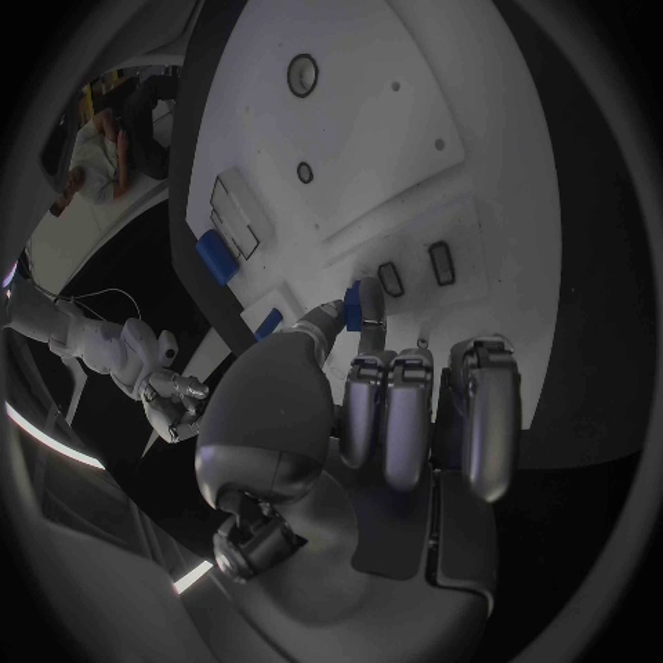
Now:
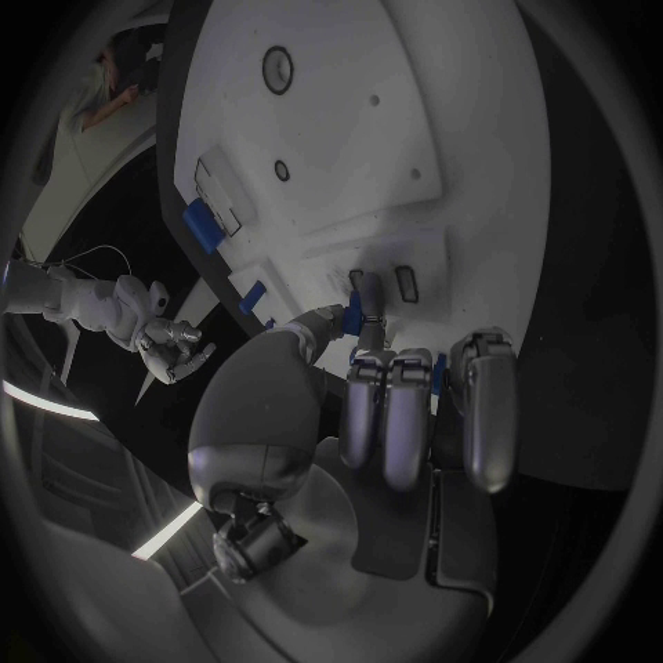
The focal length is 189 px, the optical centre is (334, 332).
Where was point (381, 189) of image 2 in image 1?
[409, 166]
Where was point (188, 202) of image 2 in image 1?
[200, 236]
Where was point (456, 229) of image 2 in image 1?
[481, 194]
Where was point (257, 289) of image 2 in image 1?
[272, 318]
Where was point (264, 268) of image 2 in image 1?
[281, 292]
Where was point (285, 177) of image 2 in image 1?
[308, 179]
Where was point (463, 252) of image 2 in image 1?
[490, 215]
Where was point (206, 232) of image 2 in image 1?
[219, 263]
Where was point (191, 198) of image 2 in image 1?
[203, 230]
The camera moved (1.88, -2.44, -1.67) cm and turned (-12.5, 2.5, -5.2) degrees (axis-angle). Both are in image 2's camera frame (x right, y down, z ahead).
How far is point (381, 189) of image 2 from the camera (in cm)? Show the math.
Match in image 1: (409, 166)
Lens distortion: too large to triangulate
Depth by eye ≈ 8.0 cm
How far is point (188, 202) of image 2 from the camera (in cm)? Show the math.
Match in image 1: (200, 236)
Lens distortion: too large to triangulate
Depth by eye ≈ 22.0 cm
